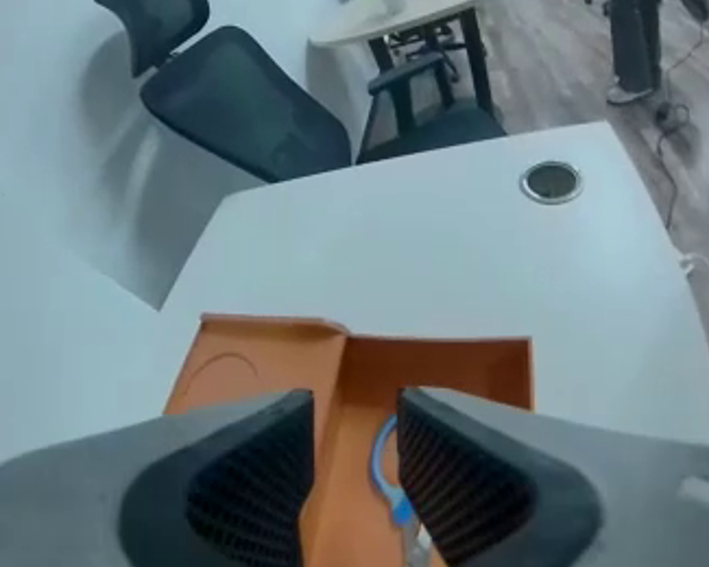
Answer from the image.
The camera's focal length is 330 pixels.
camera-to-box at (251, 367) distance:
247 millimeters
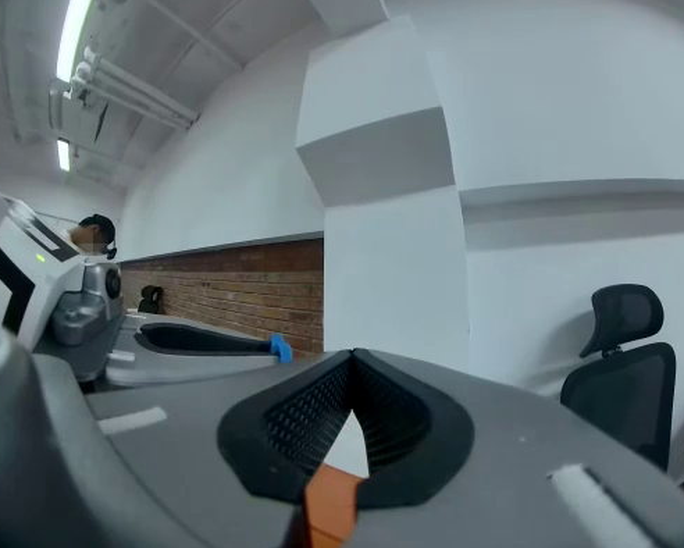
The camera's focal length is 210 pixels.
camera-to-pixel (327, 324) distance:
648 millimeters
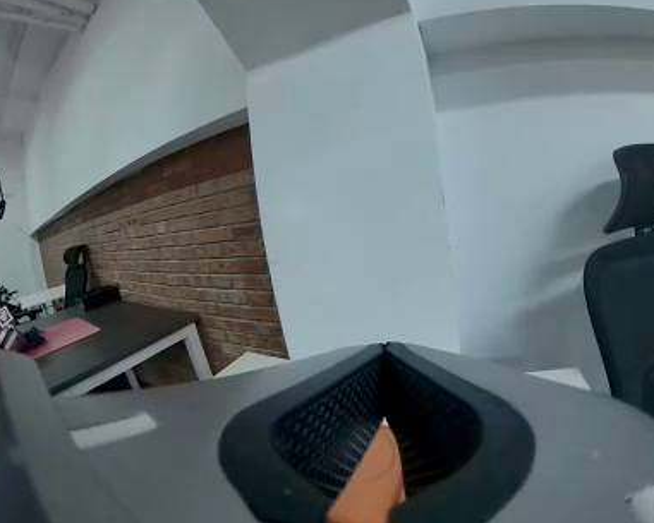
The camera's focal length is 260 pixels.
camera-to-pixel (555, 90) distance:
366 millimeters
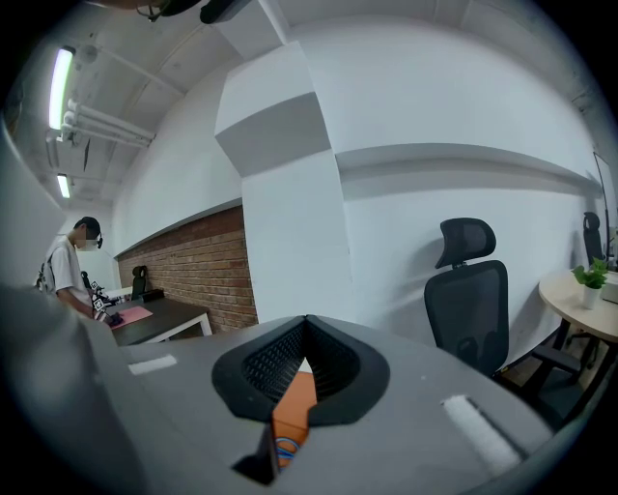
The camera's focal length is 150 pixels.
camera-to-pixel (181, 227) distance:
1022 millimeters
